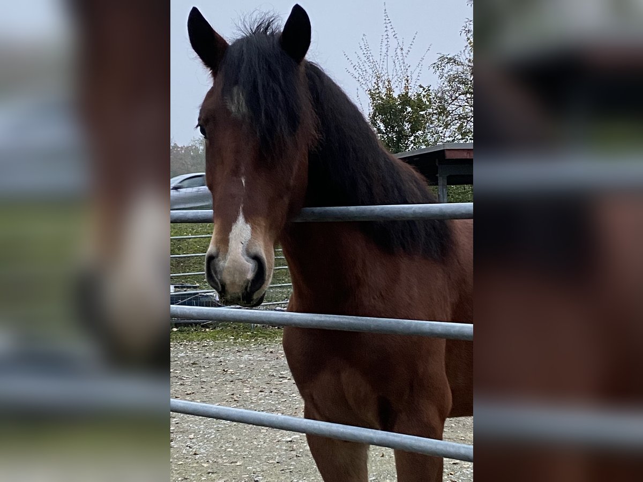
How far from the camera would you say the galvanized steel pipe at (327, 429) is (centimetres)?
Roughly 202.5 centimetres.
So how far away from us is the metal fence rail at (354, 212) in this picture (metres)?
Roughly 2.070 metres.
